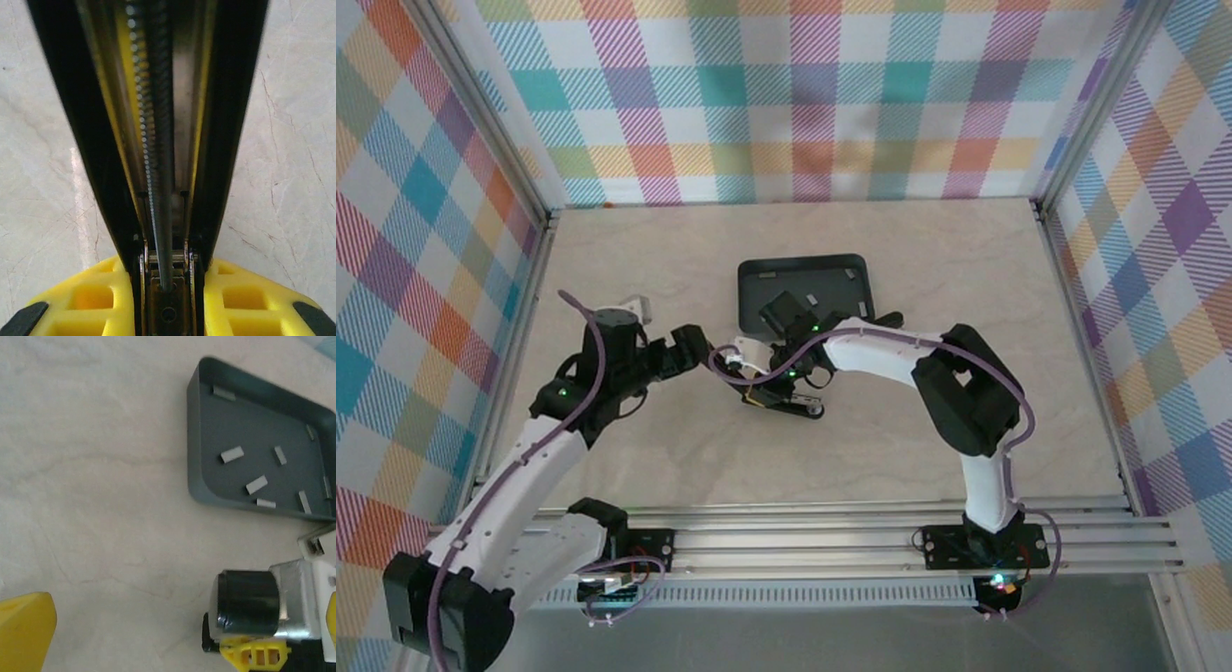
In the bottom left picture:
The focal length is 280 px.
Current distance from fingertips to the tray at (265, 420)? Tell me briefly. My estimate: 0.378 meters.
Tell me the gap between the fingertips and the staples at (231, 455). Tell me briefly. Approximately 0.283 meters.
